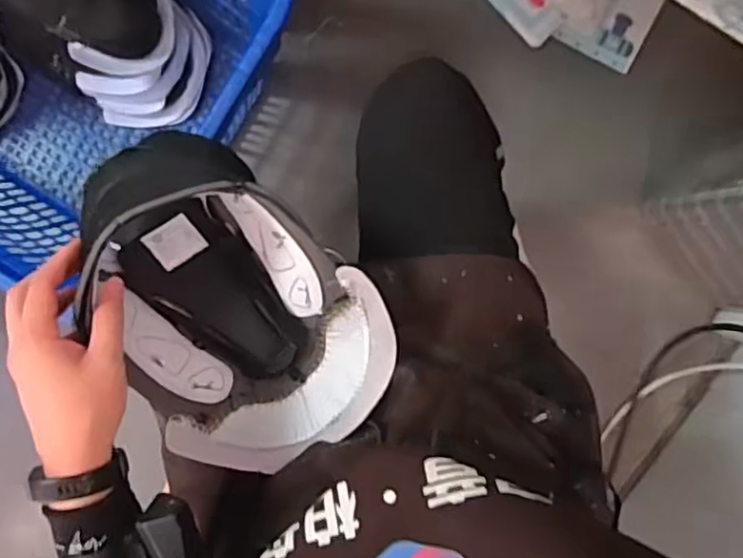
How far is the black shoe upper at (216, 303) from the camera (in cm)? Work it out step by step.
Endpoints: (88, 177), (347, 437)
True span ≈ 29.0 cm
Span in pixels = sqrt((347 - 88)^2 + (437 - 177)^2) = 367 px
Focal length ≈ 640 px
Depth = focal length * true span / span in pixels = 640 * 29.0 / 367 = 50.6 cm
